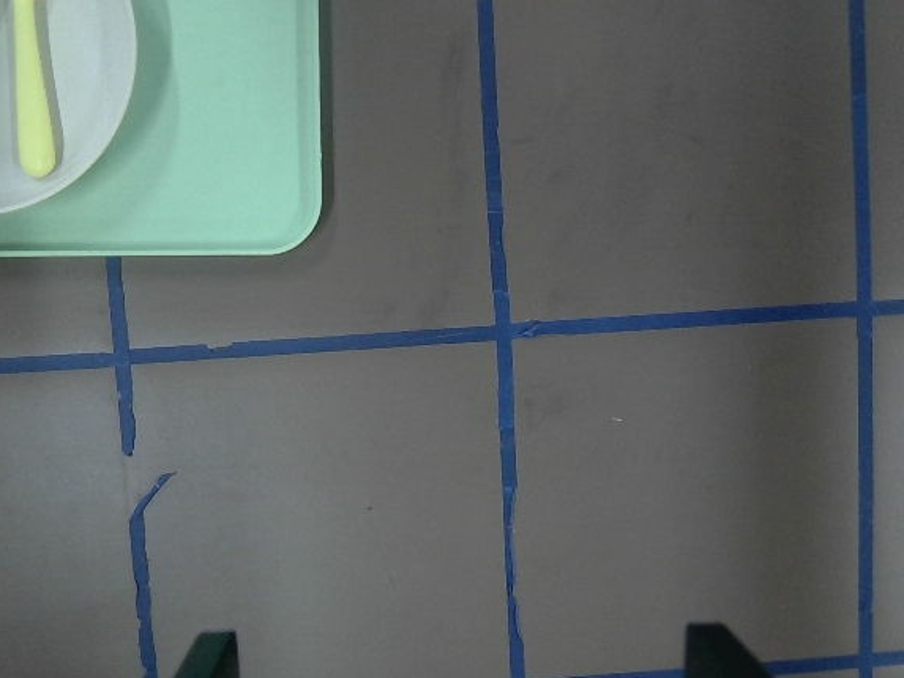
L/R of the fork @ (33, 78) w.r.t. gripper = left
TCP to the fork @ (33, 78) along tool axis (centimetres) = 30
